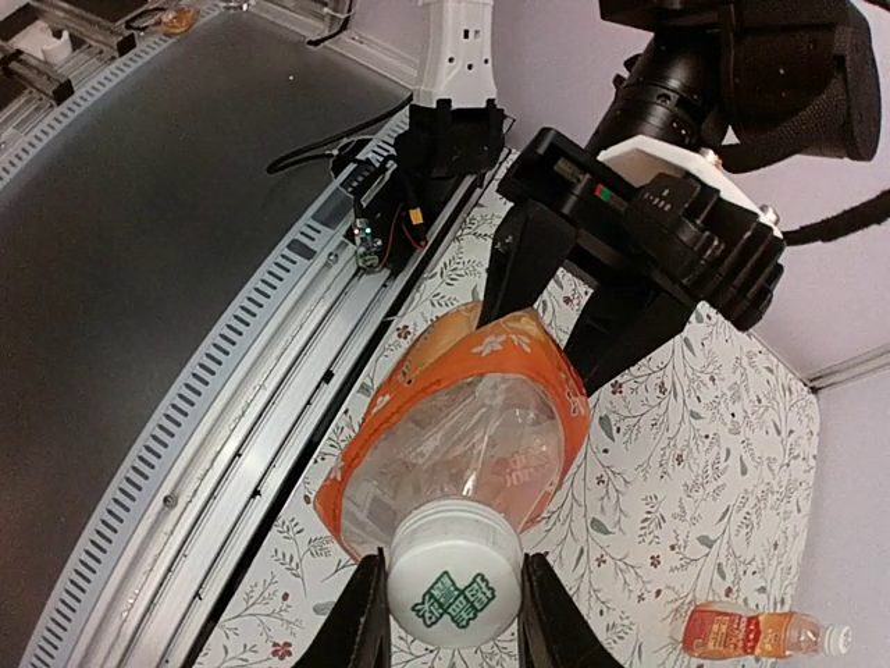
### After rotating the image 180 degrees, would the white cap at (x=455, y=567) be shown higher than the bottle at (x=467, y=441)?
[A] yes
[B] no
[A]

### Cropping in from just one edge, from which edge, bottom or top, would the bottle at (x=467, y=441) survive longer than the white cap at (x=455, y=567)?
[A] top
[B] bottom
[B]

